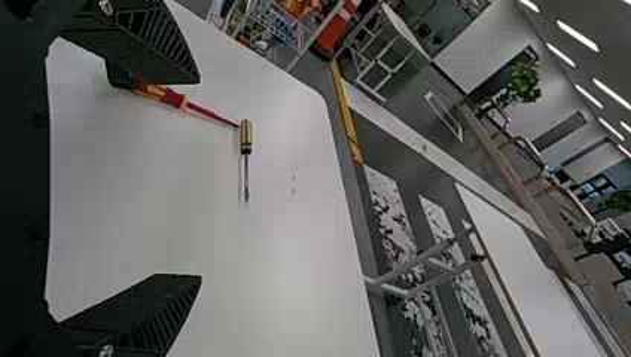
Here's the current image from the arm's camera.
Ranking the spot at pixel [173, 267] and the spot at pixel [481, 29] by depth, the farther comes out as the spot at pixel [481, 29].
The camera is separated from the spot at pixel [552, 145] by 8.2 m.
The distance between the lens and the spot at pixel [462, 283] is 2.5 m.
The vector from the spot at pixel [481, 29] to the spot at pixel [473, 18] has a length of 0.3 m.
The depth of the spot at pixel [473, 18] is 7.6 m.
